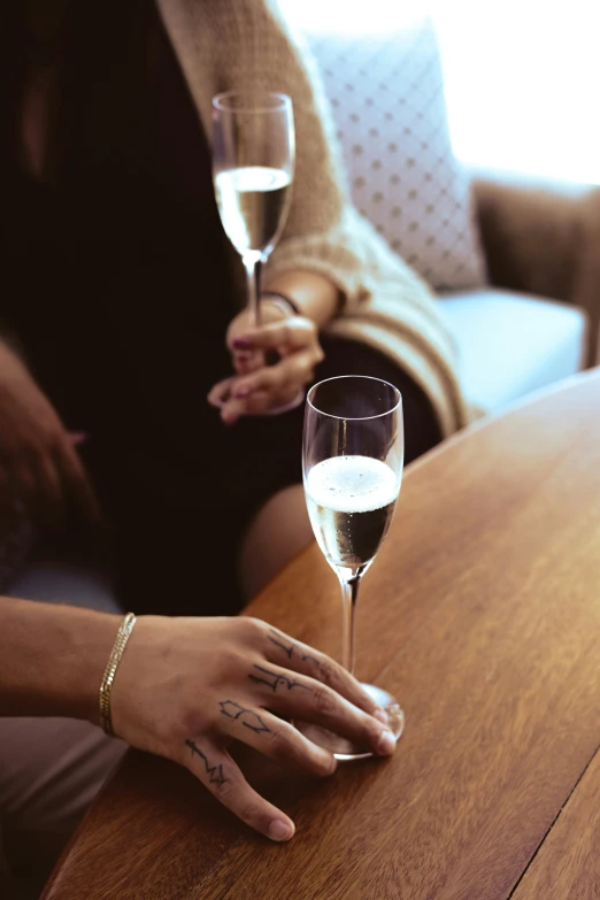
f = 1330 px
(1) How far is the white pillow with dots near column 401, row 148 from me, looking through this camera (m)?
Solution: Approximately 1.761 m.
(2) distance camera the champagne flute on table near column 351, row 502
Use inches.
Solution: That's 28.7 in.
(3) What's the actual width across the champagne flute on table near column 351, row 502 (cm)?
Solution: Around 5.0 cm, I'd say.
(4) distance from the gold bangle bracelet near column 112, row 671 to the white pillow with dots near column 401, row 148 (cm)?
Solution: Close to 114.4 cm.
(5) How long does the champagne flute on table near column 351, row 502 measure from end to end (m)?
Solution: close to 0.212 m
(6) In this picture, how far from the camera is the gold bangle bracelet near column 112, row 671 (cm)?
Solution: That's 77.8 cm.
